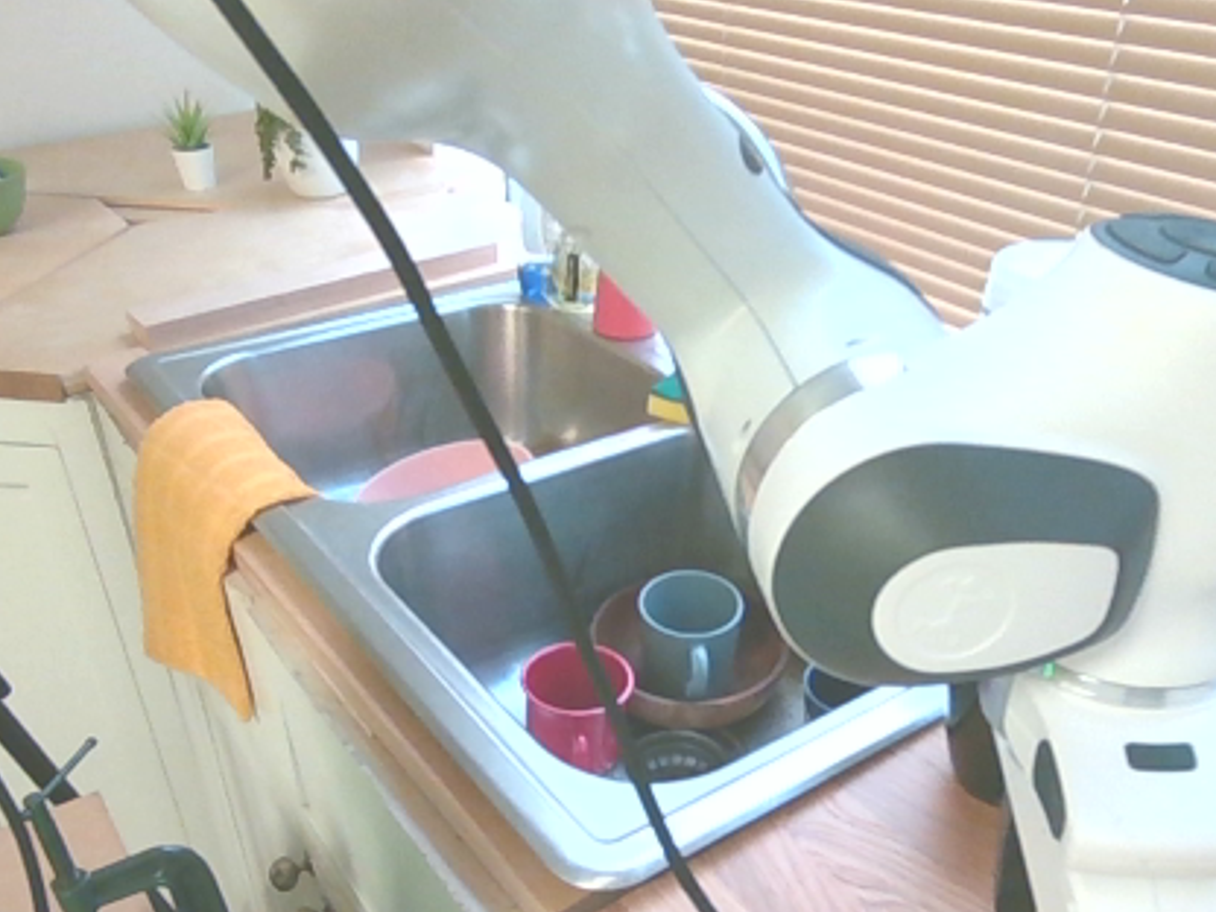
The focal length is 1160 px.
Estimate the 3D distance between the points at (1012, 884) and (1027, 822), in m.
0.093
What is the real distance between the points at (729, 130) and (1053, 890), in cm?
28.8
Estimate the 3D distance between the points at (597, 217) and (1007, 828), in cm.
33.6
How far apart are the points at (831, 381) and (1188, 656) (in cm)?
14.3
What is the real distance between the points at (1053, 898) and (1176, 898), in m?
0.061
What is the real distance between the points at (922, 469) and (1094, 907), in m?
0.160
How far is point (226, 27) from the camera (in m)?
0.227
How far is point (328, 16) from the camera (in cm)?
22.1
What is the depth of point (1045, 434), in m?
0.314
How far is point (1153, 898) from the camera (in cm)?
36.6
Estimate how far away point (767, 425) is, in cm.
35.3
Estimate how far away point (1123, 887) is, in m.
0.368
